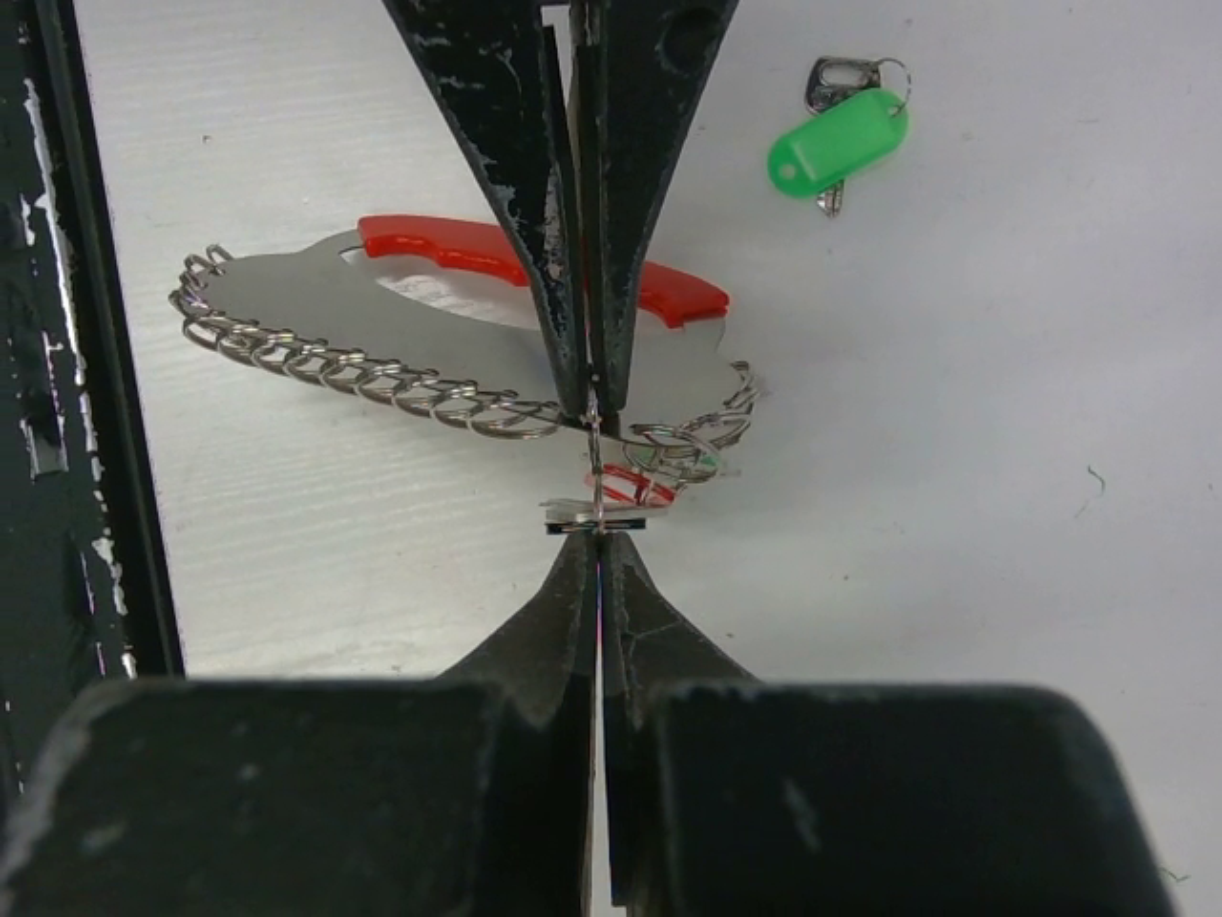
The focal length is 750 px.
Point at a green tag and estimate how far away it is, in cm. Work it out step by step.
Location: (863, 128)
Opposite edges: (772, 180), (905, 105)
Apparent size = √((905 − 772)² + (180 − 105)²) = 153 px
Real size ≈ 5.0 cm
Depth = focal length × real size ÷ apparent size = 750 × 5.0 ÷ 153 = 24.5 cm
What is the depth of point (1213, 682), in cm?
25.1
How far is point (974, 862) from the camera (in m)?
0.030
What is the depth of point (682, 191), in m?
0.242
